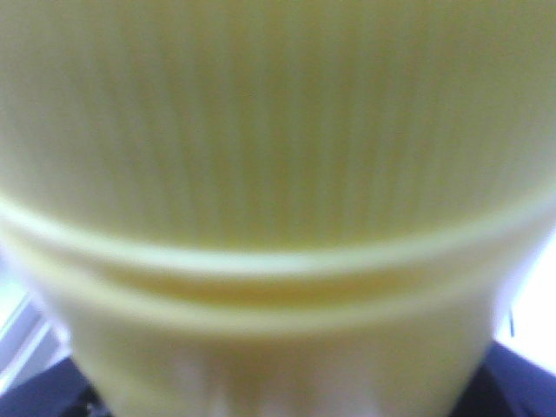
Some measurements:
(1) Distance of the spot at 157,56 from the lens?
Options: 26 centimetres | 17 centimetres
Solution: 17 centimetres
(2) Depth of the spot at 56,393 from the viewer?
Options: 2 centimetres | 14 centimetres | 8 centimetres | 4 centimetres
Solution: 8 centimetres
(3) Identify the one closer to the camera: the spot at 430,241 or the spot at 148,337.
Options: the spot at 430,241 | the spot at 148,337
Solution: the spot at 148,337
